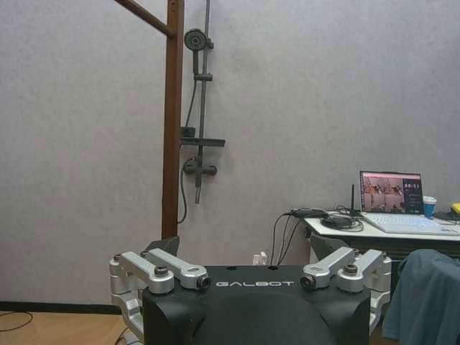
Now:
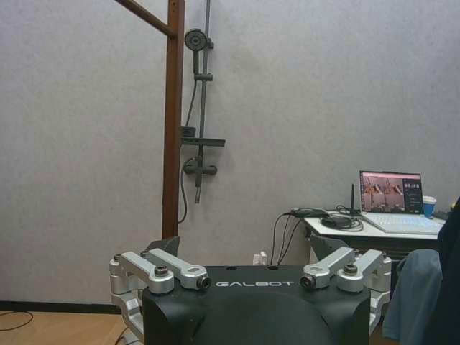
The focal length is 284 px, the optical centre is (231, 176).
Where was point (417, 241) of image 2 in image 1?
[417, 241]
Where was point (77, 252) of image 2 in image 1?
[77, 252]
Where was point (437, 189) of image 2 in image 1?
[437, 189]
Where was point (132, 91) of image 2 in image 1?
[132, 91]
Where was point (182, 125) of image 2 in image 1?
[182, 125]
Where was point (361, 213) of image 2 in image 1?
[361, 213]
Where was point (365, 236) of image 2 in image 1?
[365, 237]
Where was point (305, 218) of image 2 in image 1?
[305, 219]
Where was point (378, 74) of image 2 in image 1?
[378, 74]
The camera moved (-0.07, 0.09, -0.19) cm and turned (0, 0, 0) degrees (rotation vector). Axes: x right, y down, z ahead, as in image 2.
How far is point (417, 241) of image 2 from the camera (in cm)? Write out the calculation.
Match in image 1: (417, 241)
Lens distortion: small
Corrected for the turn = (417, 241) rotated by (0, 0, 0) degrees = (417, 241)
Shift in x = 417 - 417 = 0 px, too small to triangulate
Estimated depth ≈ 124.9 cm
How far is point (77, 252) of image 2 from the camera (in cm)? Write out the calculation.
Match in image 1: (77, 252)
Lens distortion: small
Corrected for the turn = (77, 252) rotated by (0, 0, 0) degrees = (77, 252)
Shift in x = 77 - 77 = 0 px, too small to triangulate
Estimated depth ≈ 175.5 cm
